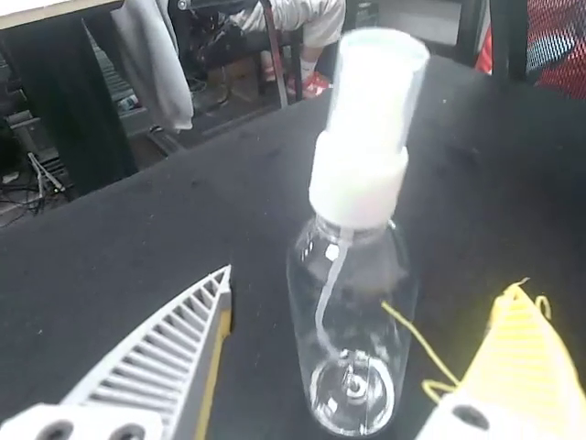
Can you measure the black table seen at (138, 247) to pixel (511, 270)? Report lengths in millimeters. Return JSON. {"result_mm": 236}
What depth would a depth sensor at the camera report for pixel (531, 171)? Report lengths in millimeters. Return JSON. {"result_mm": 297}
